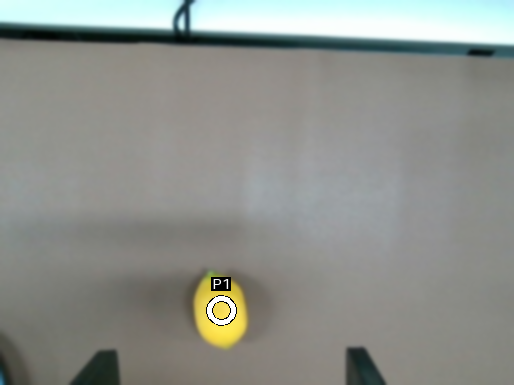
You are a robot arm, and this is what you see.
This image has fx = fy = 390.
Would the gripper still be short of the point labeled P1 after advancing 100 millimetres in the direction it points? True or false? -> true
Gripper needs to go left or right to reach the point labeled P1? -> left
